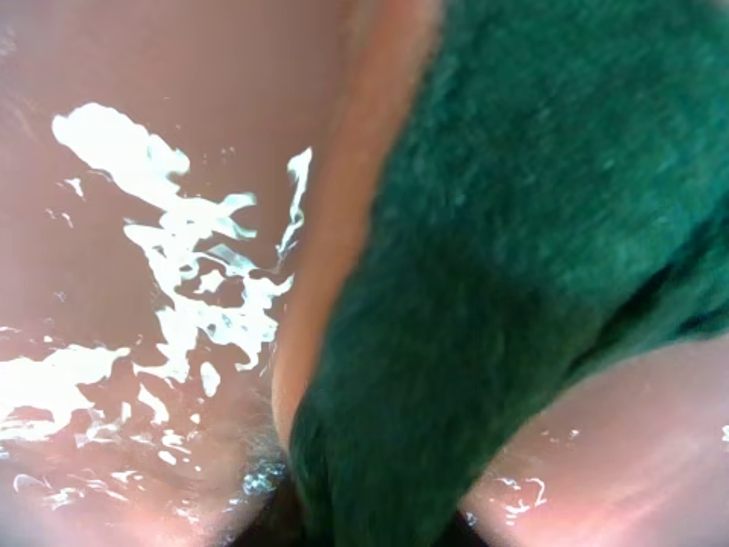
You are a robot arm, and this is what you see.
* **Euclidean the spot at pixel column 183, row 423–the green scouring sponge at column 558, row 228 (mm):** 77
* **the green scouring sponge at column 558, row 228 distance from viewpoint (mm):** 76
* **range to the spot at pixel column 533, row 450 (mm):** 100
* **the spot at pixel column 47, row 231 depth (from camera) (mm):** 77
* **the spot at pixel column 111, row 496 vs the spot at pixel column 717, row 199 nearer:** spot at pixel column 717, row 199
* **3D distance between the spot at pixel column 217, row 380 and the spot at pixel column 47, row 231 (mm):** 37
